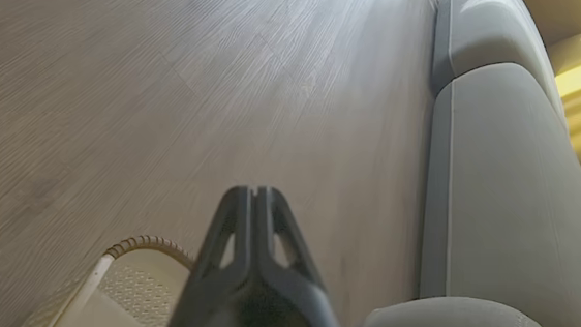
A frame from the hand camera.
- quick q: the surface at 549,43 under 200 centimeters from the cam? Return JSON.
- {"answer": false}
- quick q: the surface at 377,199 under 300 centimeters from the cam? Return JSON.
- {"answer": true}
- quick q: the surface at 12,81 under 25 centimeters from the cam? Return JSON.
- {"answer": false}
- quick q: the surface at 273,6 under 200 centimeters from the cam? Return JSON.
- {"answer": true}
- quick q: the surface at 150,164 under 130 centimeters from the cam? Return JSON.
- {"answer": true}
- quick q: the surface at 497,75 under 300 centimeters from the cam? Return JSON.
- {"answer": true}
